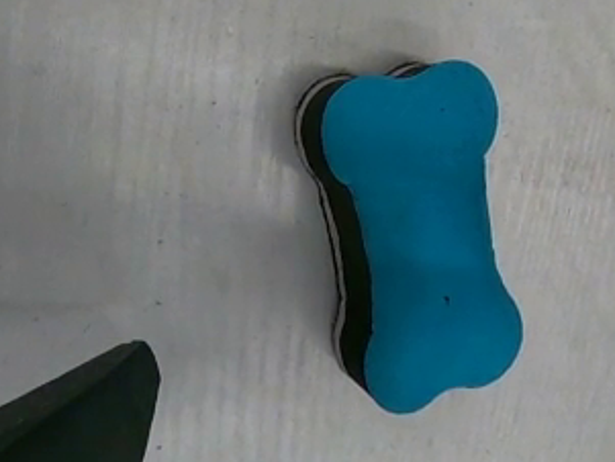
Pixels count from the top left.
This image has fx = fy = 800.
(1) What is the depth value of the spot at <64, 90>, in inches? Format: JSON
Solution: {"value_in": 6}
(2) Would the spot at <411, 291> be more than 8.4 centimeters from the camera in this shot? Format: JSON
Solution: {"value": true}
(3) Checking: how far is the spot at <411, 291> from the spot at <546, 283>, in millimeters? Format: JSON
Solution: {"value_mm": 53}
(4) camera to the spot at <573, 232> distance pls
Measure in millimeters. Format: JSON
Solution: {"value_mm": 199}
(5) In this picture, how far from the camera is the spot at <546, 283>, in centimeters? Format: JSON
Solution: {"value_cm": 20}
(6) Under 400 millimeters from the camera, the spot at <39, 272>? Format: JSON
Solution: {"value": true}
